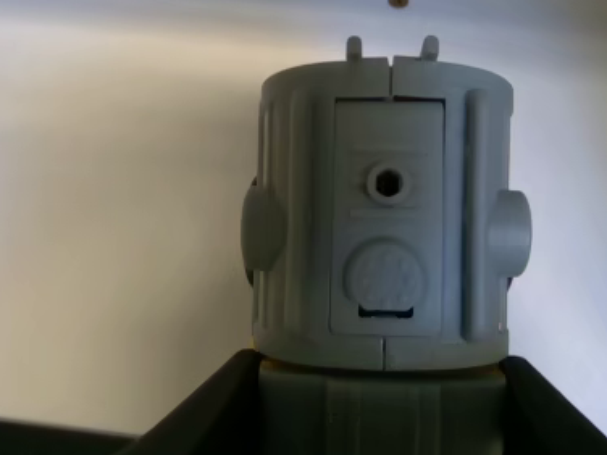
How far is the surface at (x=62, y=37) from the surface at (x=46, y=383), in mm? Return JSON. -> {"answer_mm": 125}
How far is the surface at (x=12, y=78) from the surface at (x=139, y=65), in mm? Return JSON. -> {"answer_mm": 45}
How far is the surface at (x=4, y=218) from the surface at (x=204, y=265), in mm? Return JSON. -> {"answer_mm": 67}
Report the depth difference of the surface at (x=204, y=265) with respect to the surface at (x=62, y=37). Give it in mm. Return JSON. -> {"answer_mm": -36}
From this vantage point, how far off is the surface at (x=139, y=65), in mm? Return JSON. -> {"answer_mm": 196}
